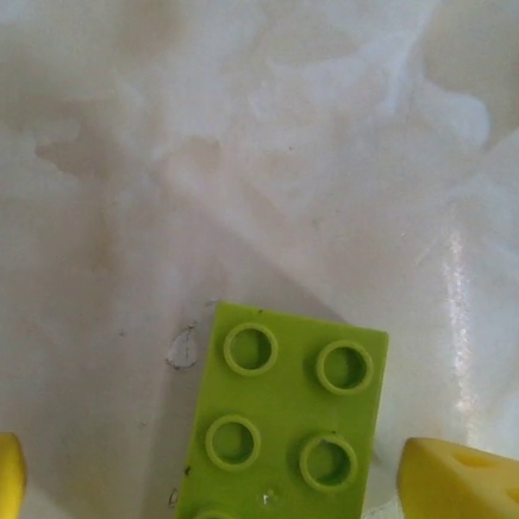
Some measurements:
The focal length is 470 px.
Identify whether the lime green lego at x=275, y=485 is left or right of the gripper in the image. Answer: right
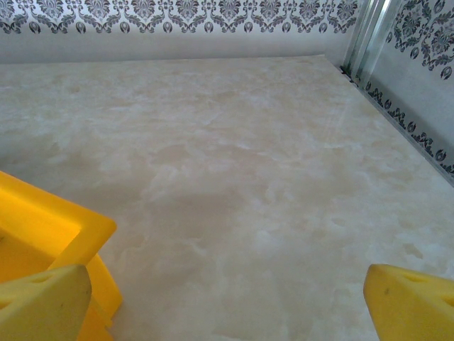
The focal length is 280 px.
Identify whether the yellow container at x=47, y=232 is left or right of the gripper in the image. Answer: left
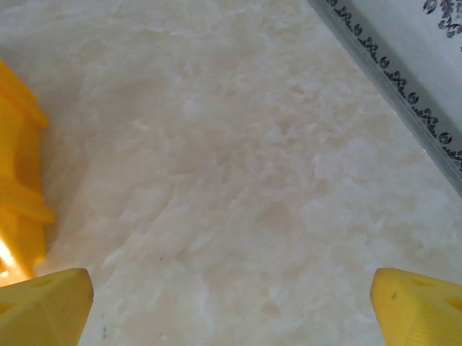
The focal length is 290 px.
Identify whether the yellow-orange container at x=24, y=215 is left or right of the gripper in the image. Answer: left
